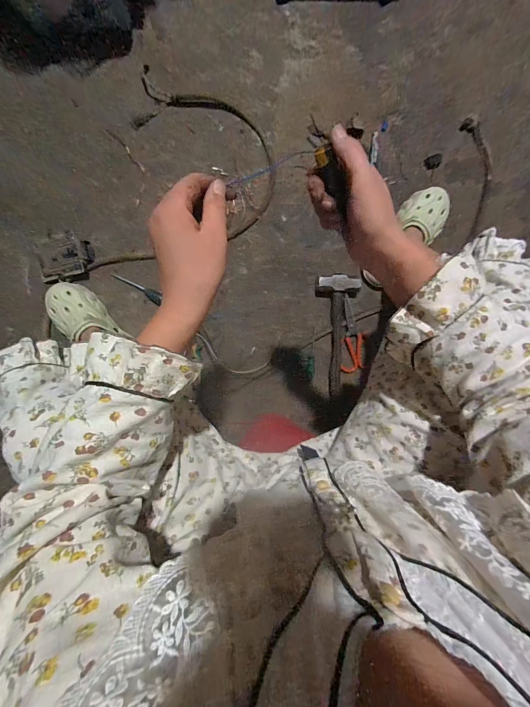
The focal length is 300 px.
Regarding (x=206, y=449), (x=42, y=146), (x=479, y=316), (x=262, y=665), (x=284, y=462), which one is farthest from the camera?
(x=42, y=146)

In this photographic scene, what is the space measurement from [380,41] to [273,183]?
1.352 ft

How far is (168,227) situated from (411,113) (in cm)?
80.5

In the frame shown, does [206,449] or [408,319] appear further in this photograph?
[206,449]

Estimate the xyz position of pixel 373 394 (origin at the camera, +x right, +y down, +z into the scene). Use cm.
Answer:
(17.4, 6.5, 48.6)

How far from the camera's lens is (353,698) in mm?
146

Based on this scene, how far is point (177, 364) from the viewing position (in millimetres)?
270

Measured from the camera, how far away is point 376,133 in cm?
72.8

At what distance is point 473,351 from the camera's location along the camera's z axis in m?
0.30

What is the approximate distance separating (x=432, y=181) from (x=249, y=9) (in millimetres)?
579

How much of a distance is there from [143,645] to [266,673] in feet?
0.23

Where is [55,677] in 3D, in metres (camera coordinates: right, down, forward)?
(-0.107, 0.164, 0.154)

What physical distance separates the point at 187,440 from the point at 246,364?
0.39m

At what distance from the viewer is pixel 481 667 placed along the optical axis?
146 millimetres

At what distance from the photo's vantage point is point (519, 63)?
2.406 ft

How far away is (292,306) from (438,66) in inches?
26.41

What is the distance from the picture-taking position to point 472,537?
208 millimetres

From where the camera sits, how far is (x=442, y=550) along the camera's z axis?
0.722 ft

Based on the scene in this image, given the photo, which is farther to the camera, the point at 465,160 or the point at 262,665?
the point at 465,160

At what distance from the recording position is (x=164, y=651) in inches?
6.57

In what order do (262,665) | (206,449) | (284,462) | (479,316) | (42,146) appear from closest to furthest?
1. (262,665)
2. (479,316)
3. (206,449)
4. (284,462)
5. (42,146)

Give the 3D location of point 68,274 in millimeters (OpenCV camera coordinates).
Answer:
(-462, -186, 711)

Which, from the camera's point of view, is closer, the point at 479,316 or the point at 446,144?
the point at 479,316
